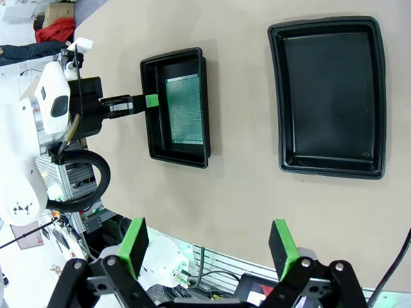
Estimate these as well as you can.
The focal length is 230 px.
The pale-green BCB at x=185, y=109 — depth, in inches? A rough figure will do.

around 16 in

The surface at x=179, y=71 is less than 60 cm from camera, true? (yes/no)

yes

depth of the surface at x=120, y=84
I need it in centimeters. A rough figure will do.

around 48 cm

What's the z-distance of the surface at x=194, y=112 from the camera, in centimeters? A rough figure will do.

around 39 cm

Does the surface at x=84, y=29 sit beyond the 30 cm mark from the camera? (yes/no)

yes

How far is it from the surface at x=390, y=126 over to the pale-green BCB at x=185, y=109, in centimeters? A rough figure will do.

around 32 cm

